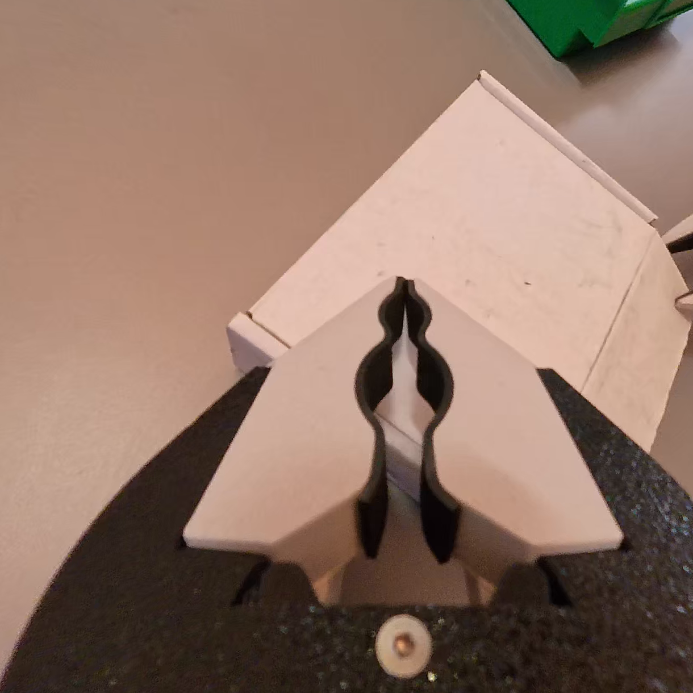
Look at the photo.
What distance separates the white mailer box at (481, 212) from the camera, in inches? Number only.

6.6

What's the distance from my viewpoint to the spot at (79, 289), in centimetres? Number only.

18.4

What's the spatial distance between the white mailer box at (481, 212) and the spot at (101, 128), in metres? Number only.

0.163

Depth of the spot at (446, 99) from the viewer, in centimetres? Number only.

25.4

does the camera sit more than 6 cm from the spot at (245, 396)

yes

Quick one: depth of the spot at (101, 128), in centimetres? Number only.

20.6

